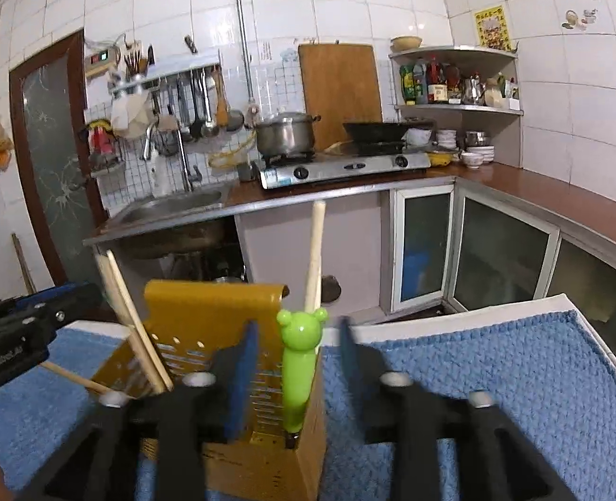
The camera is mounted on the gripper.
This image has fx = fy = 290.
Judging from the image, how far is the green bear-headed utensil near (299, 364) from the blue towel near (507, 387) in m? Answer in JSON. Answer: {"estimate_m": 0.268}
Report the depth value at the blue towel near (507, 387). Give it in m. Answer in JSON. Answer: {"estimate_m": 0.237}
Does point (257, 221) lie beyond 2 m of the camera? Answer in JSON. Answer: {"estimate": false}
Estimate the distance from the camera to the green bear-headed utensil near (299, 364). Give it in m. Answer in JSON. Answer: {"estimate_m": 0.126}
Find the distance between point (177, 47) and the camera. Give it in m. Answer in JSON. Answer: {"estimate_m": 1.116}
Tell me the distance from the camera to point (149, 140). Give it in m. Answer in JSON. Answer: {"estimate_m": 1.025}
